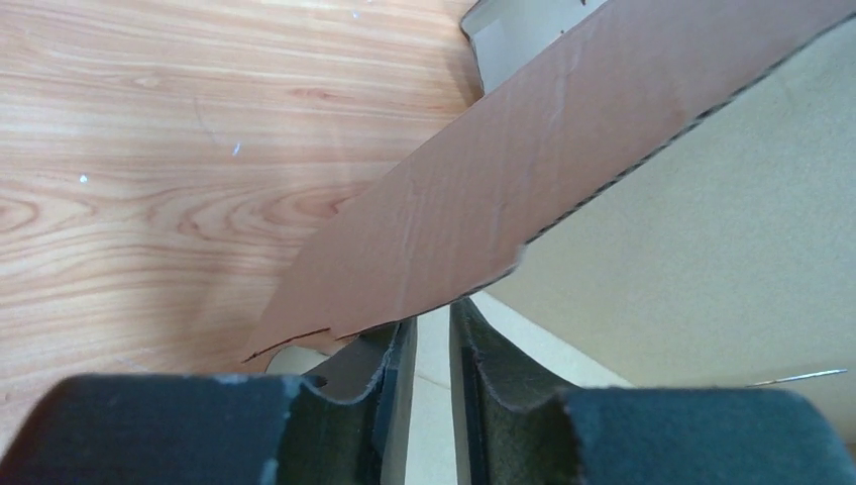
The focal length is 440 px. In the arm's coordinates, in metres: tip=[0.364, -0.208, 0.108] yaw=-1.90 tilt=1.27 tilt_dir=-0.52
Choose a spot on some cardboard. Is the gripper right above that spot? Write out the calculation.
Cardboard: pixel (655, 61)
Spot straight below the gripper: (332, 329)
Gap right in the image ≈ -0.007 m (as if seen from straight overhead; perspective puts the point's pixel right of the landing spot)
Gap up in the image ≈ 0.028 m
Image right, in the arm's axes = (cos(yaw), sin(yaw)) = (cos(-1.90), sin(-1.90)) = (-0.323, -0.946)
Image up, in the arm's axes = (-sin(yaw), cos(yaw)) = (0.946, -0.323)
Move = gap right × image right + gap up × image up = -0.007 × (-0.323, -0.946) + 0.028 × (0.946, -0.323) = (0.029, -0.002) m
New position = tip + move = (0.364, -0.208) + (0.029, -0.002) = (0.393, -0.210) m
Distance to move = √(0.029² + (-0.002)²) = 0.029 m
Lined up (within 0.02 m)? 0.029 ≥ 0.02, so no
